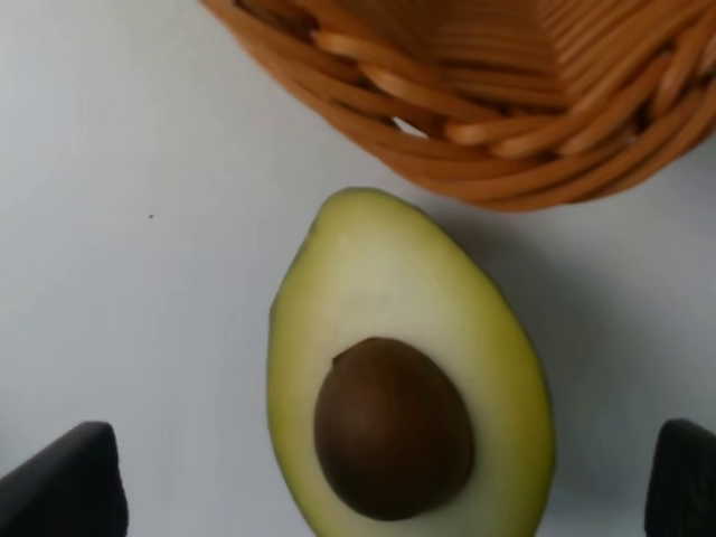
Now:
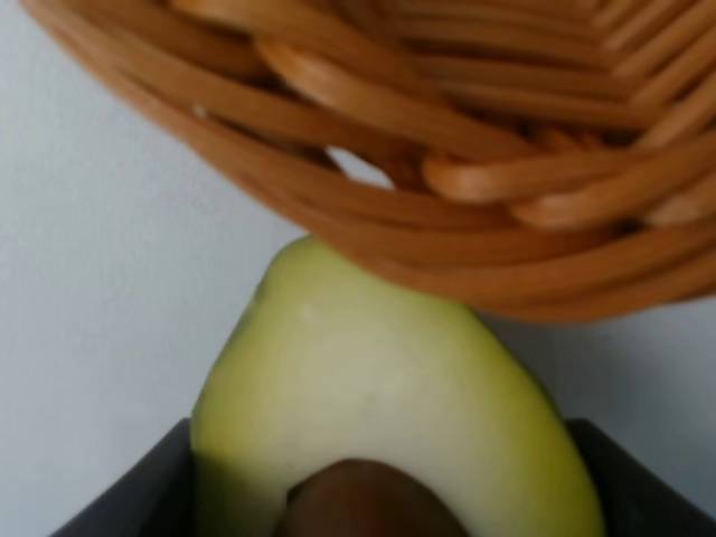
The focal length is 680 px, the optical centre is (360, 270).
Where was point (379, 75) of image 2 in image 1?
[421, 80]
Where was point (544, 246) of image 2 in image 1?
[507, 168]
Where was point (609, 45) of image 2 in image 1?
[559, 60]
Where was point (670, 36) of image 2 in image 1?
[591, 54]
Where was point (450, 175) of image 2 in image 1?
[458, 130]
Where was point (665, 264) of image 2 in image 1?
[570, 176]
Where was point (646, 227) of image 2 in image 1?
[559, 156]
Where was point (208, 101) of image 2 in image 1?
[336, 94]
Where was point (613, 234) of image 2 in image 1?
[544, 161]
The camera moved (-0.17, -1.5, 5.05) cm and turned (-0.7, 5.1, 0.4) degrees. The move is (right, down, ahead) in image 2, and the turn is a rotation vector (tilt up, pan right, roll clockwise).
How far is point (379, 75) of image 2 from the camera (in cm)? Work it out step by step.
In image 1: (421, 80)
Lens distortion: small
With the camera's turn undone = (421, 80) rotated by (0.7, -5.1, -0.4) degrees = (359, 72)
Parallax in x = 359 - 379 = -20 px
Pixels from centre = 359 - 360 = -1 px
Depth = (focal length * move right - pixels from centre * move ahead) / parallax = (680 * (-0.17) - (-1) * 5.05) / (-20) = (-115.6 - (-5.05)) / (-20) = -110.55 / (-20) = 5.5 cm
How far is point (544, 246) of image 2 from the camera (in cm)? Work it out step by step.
In image 1: (507, 168)
Lens distortion: small
With the camera's turn undone = (507, 168) rotated by (0.7, -5.1, -0.4) degrees = (444, 160)
Parallax in x = 444 - 544 = -100 px
Pixels from centre = 444 - 360 = 84 px
Depth = (focal length * move right - pixels from centre * move ahead) / parallax = (680 * (-0.17) - 84 * 5.05) / (-100) = (-115.6 - 424.2) / (-100) = -539.8 / (-100) = 5.4 cm
